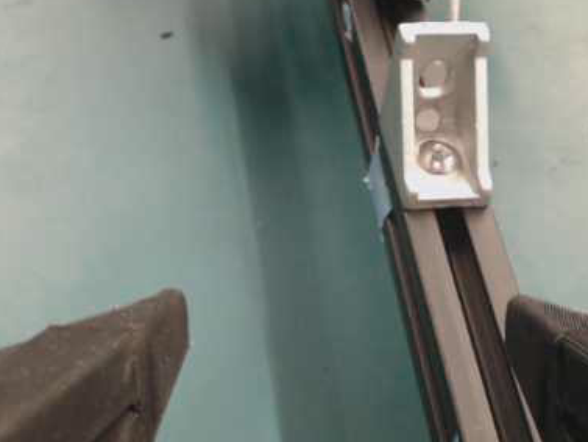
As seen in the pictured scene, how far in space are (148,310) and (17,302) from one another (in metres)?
0.080

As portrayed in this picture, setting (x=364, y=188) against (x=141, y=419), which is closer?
(x=141, y=419)

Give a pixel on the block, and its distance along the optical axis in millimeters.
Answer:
[439,117], 219 millimeters

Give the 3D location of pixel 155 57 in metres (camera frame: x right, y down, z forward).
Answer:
(-0.040, -0.047, 0.291)

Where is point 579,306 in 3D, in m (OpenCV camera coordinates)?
(0.070, 0.021, 0.241)

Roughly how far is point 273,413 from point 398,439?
2.8cm

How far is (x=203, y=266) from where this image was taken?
0.790 ft

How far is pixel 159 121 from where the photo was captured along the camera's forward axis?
0.897 feet

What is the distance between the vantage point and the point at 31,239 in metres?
0.242

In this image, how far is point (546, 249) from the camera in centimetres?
25.3

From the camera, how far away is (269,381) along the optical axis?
22.0 cm

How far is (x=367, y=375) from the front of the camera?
8.77 inches

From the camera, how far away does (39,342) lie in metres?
0.136

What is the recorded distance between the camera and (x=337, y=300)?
236 mm

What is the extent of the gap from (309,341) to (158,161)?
0.068 meters

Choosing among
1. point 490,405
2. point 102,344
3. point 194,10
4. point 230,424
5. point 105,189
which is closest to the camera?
point 102,344

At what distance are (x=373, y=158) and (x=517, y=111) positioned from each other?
0.244 feet

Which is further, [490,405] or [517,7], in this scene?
[517,7]
